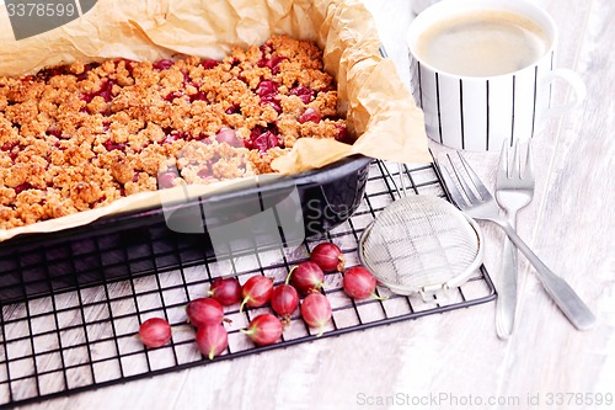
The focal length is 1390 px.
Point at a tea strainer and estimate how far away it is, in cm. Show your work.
Location: (421, 245)
Endpoints: (361, 237), (482, 253)
Size in the image = √((482 − 361)² + (253 − 237)²) = 122 px
True size ≈ 7.1 cm
Distance from the camera = focal length × true size / size in the image = 1390 × 7.1 / 122 = 80.9 cm
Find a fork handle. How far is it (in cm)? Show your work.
Location: (507, 288)
Endpoints: (503, 337), (512, 212)
Size in the image = √((512 − 503)² + (337 − 212)²) = 125 px
True size ≈ 7.1 cm
Distance from the camera = focal length × true size / size in the image = 1390 × 7.1 / 125 = 79.0 cm
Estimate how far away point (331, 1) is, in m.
0.896
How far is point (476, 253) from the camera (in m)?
0.804
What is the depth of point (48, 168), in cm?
85.6
